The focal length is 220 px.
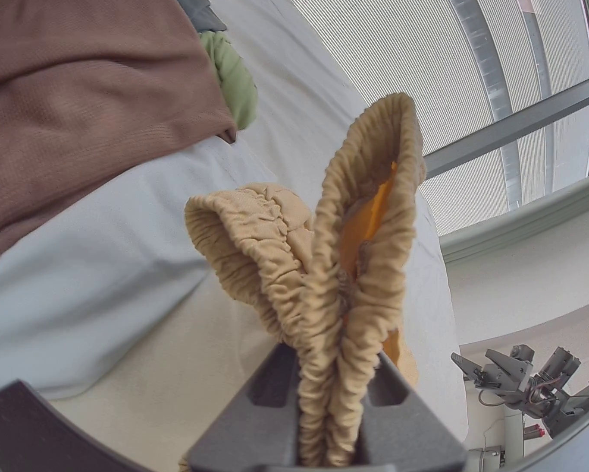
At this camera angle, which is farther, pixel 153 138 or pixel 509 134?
pixel 509 134

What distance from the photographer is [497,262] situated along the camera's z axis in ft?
4.949

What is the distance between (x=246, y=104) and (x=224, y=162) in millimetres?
83

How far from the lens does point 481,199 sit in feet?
4.389

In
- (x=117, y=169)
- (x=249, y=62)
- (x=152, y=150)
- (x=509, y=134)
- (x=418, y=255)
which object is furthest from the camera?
(x=509, y=134)

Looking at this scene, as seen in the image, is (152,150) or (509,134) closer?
(152,150)

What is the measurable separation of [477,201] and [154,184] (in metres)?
1.939

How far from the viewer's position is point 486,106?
35.52 inches

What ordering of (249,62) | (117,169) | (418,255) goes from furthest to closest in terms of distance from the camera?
1. (418,255)
2. (249,62)
3. (117,169)

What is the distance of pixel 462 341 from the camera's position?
1506 mm

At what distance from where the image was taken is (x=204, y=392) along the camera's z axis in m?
0.148

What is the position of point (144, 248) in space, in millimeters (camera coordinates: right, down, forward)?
(-91, 10, 125)

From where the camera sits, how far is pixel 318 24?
0.781m

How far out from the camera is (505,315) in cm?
132.3

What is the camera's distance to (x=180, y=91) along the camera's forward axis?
0.149m

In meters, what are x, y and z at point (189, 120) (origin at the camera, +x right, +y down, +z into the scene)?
(-0.086, -0.088, 0.155)

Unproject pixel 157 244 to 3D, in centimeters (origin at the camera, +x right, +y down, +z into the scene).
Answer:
(-8.7, 0.7, 13.3)

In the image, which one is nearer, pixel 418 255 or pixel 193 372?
pixel 193 372

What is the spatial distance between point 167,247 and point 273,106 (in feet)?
0.912

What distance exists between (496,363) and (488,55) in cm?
143.6

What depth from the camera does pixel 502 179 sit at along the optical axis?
3.830ft

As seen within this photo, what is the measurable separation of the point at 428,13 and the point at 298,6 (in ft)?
2.080

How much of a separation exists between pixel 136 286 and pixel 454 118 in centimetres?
157.7
